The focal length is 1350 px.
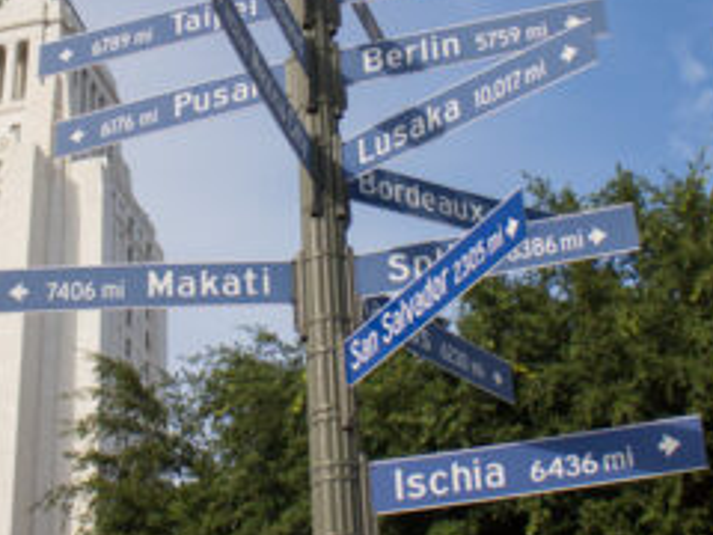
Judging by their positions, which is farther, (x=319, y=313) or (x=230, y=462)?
(x=230, y=462)

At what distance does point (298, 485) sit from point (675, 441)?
38.1ft

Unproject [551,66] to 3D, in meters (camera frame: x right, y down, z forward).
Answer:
(0.99, -1.02, 6.86)

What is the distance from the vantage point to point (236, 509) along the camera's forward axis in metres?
18.1

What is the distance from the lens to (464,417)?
16.0 m

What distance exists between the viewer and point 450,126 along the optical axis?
687 cm

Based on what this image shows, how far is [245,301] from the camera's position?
21.3ft

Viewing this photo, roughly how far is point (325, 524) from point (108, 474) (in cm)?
1576

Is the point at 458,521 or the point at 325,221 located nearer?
the point at 325,221

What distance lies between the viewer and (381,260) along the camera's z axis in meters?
6.89

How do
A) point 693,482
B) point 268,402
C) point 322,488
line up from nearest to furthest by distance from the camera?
point 322,488, point 693,482, point 268,402

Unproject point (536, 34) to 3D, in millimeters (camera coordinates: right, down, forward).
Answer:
(972, -1266, 7285)

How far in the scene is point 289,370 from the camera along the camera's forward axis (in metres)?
19.8

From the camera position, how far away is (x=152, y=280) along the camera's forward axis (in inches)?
255

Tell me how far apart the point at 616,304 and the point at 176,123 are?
35.5 feet

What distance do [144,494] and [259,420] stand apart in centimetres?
205

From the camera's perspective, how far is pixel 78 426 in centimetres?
2062

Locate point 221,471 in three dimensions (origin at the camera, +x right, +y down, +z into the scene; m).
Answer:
(-1.91, 2.84, 19.21)

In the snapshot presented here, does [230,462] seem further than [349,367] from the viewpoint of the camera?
Yes

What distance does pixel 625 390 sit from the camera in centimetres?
1559

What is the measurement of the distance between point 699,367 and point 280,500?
5.82m

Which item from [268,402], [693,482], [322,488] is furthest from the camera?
[268,402]

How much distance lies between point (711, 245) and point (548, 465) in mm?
11710
